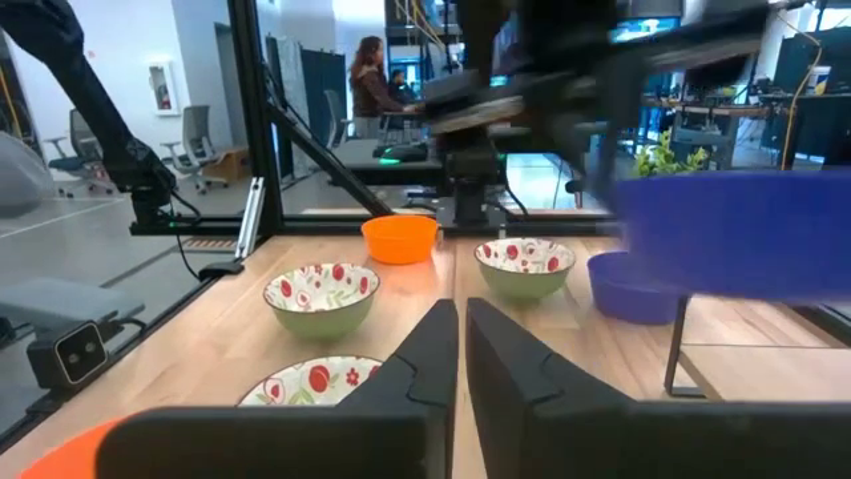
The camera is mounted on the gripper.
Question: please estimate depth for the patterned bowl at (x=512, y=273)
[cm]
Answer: Approximately 47.4 centimeters

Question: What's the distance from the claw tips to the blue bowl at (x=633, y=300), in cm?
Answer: Approximately 40.6 centimeters

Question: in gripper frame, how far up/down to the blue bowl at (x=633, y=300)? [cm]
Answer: Down by 16.0 centimeters

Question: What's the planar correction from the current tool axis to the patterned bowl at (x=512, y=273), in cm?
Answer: Right by 8.8 centimeters, down by 14.3 centimeters

